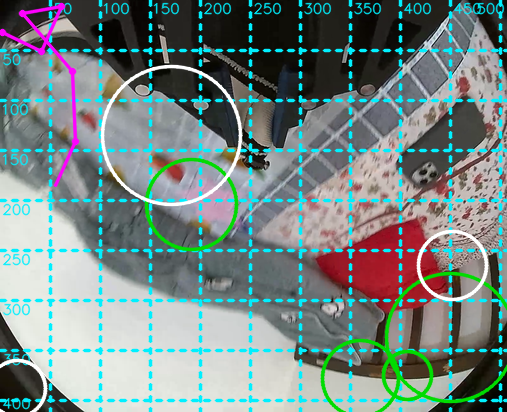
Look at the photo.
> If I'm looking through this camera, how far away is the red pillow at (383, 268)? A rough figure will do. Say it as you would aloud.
three hundred thirty-three millimetres
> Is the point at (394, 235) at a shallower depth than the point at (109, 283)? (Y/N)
Y
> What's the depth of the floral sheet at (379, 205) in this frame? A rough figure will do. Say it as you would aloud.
two hundred sixty-four millimetres
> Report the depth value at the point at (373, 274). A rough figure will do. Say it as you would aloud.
three hundred fifty-three millimetres
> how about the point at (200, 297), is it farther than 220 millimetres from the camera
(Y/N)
Y
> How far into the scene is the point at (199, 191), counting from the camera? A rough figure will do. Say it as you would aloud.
three hundred sixty millimetres
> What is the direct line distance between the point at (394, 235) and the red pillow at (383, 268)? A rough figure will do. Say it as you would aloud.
ninety-nine millimetres
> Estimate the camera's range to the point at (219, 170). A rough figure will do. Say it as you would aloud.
three hundred three millimetres
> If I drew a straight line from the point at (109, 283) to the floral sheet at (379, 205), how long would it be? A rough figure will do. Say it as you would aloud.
eight hundred twenty-eight millimetres
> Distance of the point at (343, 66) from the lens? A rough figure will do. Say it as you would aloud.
sixty millimetres
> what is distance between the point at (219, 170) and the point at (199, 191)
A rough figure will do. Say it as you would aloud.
eighty-two millimetres
